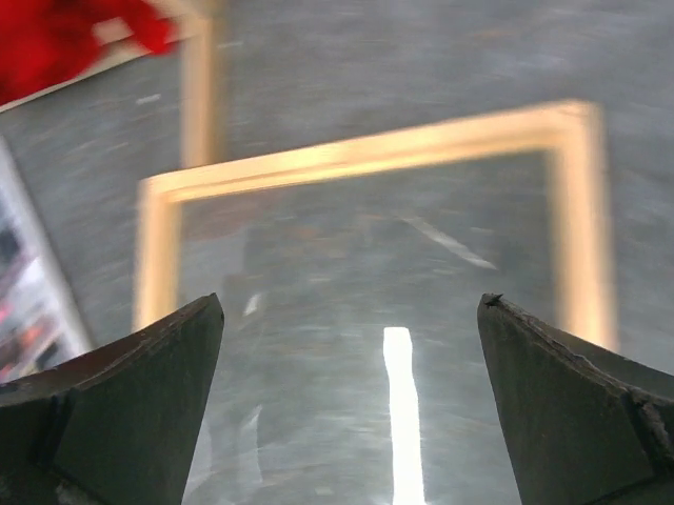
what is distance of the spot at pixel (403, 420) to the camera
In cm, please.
29.0
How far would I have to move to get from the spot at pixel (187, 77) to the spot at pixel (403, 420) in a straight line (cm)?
34.0
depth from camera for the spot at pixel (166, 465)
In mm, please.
107
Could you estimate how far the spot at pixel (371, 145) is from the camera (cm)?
31.3
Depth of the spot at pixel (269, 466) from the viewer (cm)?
33.0
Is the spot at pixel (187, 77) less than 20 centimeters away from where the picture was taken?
No
